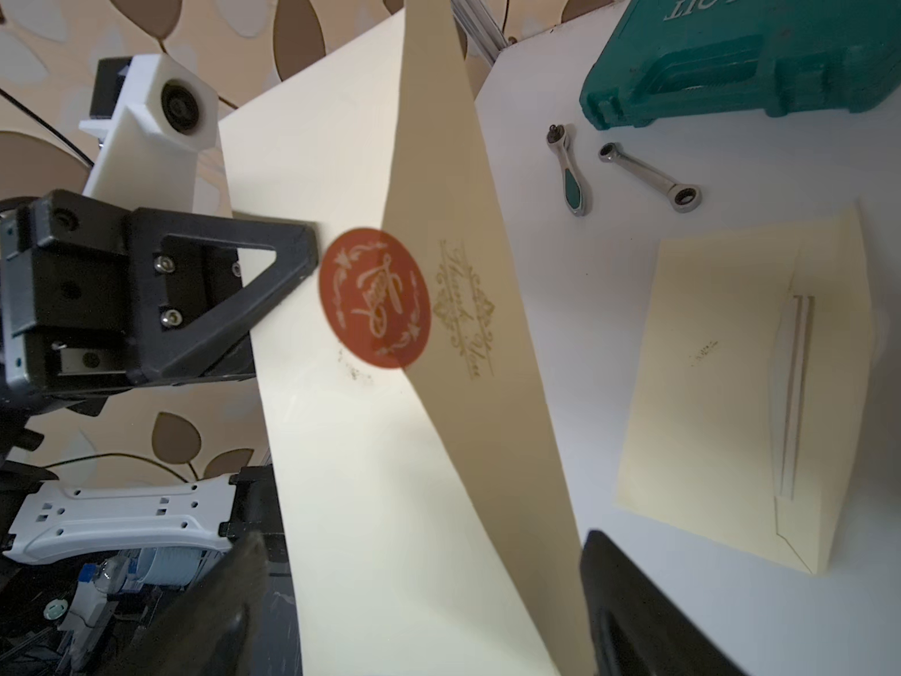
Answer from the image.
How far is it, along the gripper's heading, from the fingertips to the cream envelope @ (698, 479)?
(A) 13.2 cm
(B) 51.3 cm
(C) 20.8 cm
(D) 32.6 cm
A
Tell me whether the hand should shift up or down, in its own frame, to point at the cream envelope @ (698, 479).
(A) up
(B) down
B
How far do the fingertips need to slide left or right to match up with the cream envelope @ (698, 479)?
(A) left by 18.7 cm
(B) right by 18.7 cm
B
